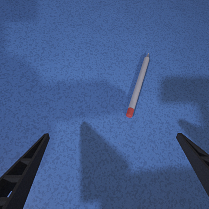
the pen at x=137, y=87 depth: 0.165 metres.
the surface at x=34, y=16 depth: 0.200 metres.
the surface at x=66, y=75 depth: 0.167 metres.
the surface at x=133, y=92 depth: 0.170 metres.
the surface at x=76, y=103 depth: 0.153 metres.
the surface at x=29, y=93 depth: 0.150 metres.
